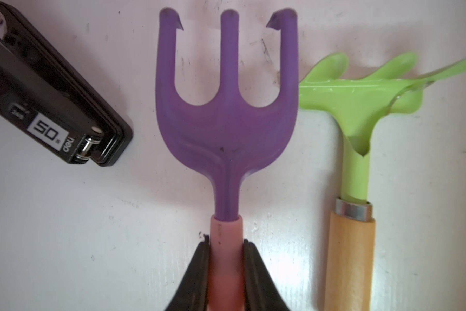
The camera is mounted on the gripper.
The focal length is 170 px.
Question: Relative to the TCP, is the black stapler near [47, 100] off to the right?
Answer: no

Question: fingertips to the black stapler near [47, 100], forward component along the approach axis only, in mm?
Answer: The axial distance from the jaws to the black stapler near [47, 100] is 42 millimeters.

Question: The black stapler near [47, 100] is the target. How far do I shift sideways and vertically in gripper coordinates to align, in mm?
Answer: To line the gripper up with the black stapler near [47, 100] in its own frame, it should move 104 millimeters left and 68 millimeters up.

